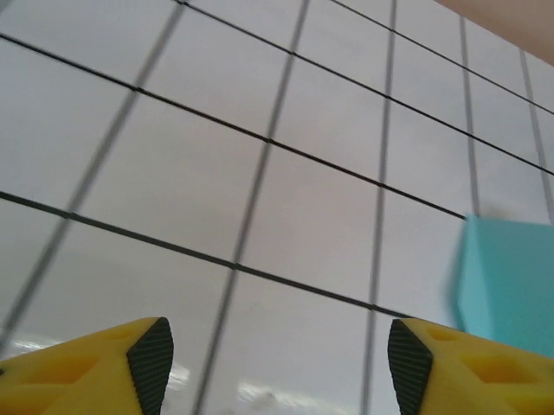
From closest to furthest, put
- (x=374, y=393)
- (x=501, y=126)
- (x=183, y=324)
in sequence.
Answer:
1. (x=183, y=324)
2. (x=374, y=393)
3. (x=501, y=126)

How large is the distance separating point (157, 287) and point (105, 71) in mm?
154

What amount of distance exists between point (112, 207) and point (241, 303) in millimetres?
96

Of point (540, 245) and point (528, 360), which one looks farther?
point (540, 245)

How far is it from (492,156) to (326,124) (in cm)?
18.9

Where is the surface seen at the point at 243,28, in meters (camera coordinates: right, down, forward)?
(-0.027, -0.156, 0.294)

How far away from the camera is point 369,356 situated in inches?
8.69

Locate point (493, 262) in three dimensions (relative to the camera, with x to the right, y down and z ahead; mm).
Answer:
(185, 45, 288)

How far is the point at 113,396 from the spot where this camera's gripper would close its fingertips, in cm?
4.3

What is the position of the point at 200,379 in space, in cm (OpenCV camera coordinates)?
(-4.1, 9.2, 18.4)

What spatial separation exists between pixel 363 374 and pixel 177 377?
0.114 meters

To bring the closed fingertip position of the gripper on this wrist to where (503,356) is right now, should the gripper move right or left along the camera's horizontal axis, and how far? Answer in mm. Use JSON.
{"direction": "right", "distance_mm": 46}

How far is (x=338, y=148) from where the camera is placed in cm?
27.9

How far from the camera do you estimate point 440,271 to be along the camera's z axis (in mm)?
267

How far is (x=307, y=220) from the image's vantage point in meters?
0.244

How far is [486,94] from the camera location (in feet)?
1.261

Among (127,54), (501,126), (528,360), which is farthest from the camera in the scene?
(501,126)

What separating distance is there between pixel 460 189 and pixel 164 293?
0.267 metres

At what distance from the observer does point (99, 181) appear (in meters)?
0.205

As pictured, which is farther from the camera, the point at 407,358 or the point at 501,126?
the point at 501,126

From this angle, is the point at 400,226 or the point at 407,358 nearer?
the point at 407,358

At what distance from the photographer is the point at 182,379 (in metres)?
0.181

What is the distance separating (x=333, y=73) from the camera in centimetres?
31.4

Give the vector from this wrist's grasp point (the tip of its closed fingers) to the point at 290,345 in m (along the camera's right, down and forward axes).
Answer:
(0.008, 0.048, 0.113)

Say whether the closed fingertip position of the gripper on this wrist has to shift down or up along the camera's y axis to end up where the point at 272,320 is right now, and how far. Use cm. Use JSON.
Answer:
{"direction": "down", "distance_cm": 3.4}

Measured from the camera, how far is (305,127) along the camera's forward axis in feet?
0.904

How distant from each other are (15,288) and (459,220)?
0.317m
